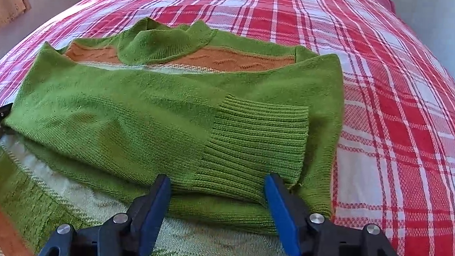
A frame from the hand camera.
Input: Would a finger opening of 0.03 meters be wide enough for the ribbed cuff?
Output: Nope.
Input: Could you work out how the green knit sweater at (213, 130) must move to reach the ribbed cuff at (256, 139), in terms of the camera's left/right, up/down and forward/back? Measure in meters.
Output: right by 0.025, down by 0.005, back by 0.009
